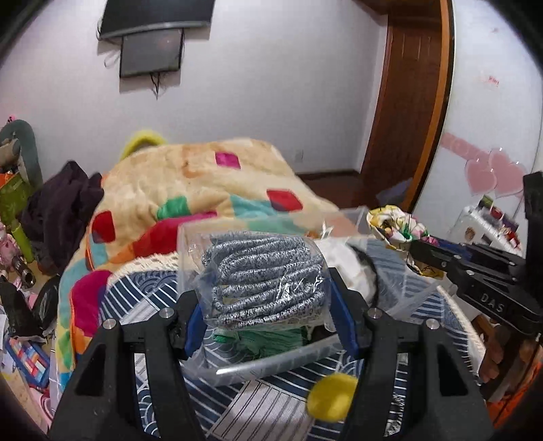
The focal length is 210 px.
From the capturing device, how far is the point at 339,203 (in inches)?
67.78

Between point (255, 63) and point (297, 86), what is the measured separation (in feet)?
1.320

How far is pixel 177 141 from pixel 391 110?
193.6 cm

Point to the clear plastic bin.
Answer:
(272, 360)

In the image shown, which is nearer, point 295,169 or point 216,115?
point 216,115

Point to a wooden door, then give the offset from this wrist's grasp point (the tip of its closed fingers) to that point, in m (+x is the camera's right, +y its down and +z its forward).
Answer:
(404, 95), offset (1.253, -1.206, 1.286)

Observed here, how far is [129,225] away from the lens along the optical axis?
45.0 centimetres

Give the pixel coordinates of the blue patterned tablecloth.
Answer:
(265,404)

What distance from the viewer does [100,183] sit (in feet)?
1.759

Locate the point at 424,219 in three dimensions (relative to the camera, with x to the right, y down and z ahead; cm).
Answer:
(97.5, 0.3, 107.3)

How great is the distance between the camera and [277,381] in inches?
5.89

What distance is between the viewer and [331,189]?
192.8cm

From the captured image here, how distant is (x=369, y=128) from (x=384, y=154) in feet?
1.119

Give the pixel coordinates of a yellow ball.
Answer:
(333, 394)

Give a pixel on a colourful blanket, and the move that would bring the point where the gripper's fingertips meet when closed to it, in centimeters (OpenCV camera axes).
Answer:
(190, 190), offset (-21.8, -11.3, 40.0)

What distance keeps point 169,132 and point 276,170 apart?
0.920 meters

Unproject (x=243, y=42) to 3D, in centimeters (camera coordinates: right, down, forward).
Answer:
(-18.7, -118.8, 101.4)

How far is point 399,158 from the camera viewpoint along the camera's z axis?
1.690 m

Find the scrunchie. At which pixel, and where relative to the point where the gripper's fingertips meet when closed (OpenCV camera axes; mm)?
(394, 224), offset (106, -31, 27)

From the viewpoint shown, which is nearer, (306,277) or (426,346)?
(426,346)

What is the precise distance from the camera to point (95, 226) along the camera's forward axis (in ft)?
1.339

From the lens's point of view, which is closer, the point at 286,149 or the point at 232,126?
the point at 232,126

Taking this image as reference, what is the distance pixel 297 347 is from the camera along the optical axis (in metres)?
0.163
